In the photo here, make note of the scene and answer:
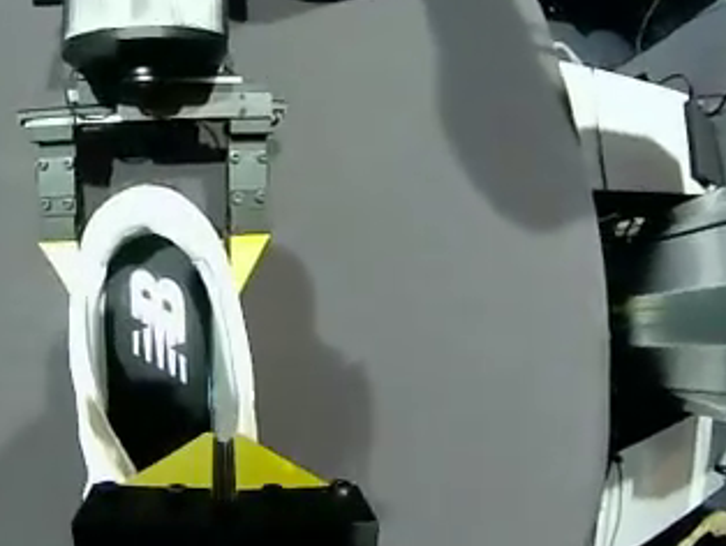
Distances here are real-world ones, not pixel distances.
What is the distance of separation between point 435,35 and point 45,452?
1.360 ft

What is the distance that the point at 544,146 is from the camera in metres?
0.38

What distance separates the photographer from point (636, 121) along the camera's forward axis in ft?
2.43

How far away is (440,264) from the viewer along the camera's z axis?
13.30 inches

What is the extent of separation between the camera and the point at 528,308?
0.36 metres

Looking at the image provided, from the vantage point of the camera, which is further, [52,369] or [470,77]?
[470,77]

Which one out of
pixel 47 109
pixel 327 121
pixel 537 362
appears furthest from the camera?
pixel 537 362

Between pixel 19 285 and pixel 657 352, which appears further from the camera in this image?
pixel 657 352

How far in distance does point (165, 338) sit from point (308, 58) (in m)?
0.22

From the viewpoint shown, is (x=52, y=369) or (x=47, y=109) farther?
(x=52, y=369)

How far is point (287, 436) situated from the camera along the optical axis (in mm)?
292

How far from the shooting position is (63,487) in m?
0.24

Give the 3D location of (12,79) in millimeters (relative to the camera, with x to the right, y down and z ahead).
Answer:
(-233, -135, 253)

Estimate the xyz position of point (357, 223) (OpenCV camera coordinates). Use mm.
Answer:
(-4, -32, 321)

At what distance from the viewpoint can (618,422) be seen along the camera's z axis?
695mm

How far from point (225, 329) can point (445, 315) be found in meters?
0.18

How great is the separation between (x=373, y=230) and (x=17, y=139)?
246 millimetres

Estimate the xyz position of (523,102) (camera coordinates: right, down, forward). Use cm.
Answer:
(14.1, -13.9, 38.2)

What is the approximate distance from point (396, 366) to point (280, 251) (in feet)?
0.35

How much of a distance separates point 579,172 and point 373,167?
0.20 m

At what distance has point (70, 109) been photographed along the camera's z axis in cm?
19.8

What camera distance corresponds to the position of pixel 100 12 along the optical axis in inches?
5.27

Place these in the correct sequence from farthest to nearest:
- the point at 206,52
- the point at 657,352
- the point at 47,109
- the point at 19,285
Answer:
1. the point at 657,352
2. the point at 19,285
3. the point at 47,109
4. the point at 206,52
